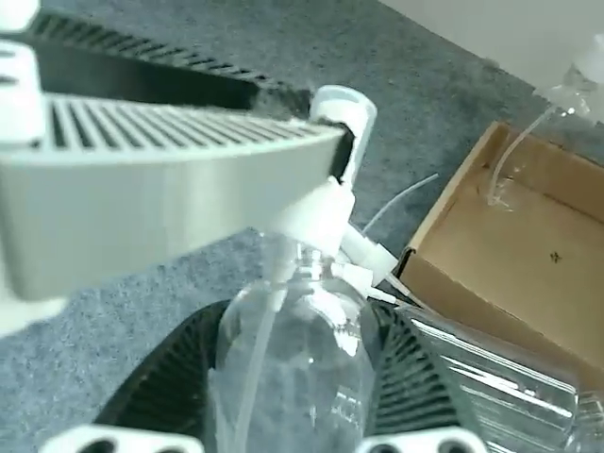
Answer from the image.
Depth reading at the spot at <486, 259>, in m? Number only.
0.298

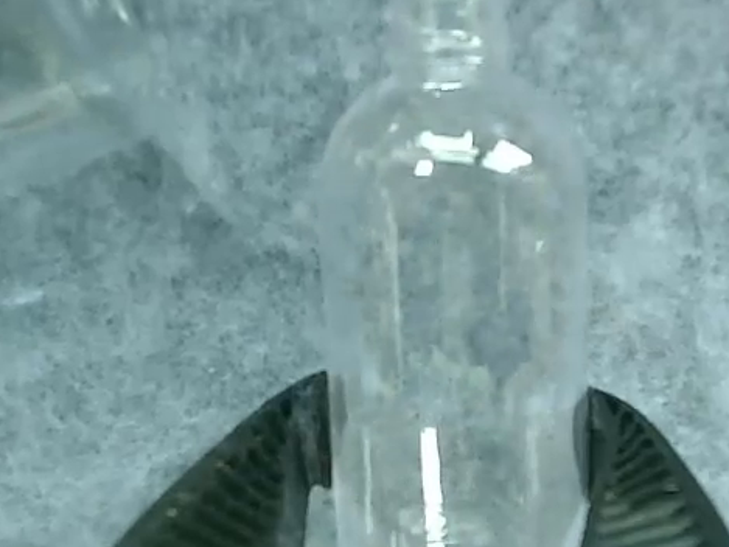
Depth reading at the spot at <487, 232>, in m? Number only.
0.117

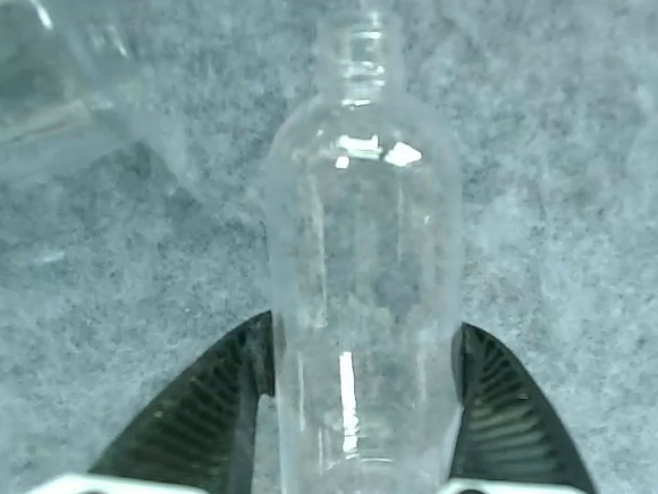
Depth reading at the spot at <3, 194>, in m? Number only.
0.128

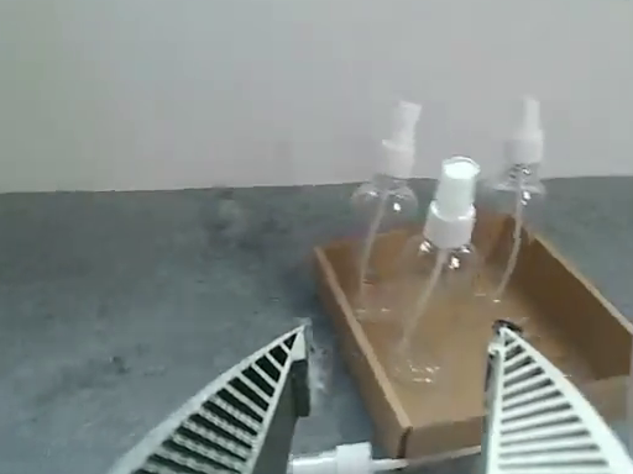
Depth reading at the cardboard box @ <364, 357>, in m? Number only.
0.291

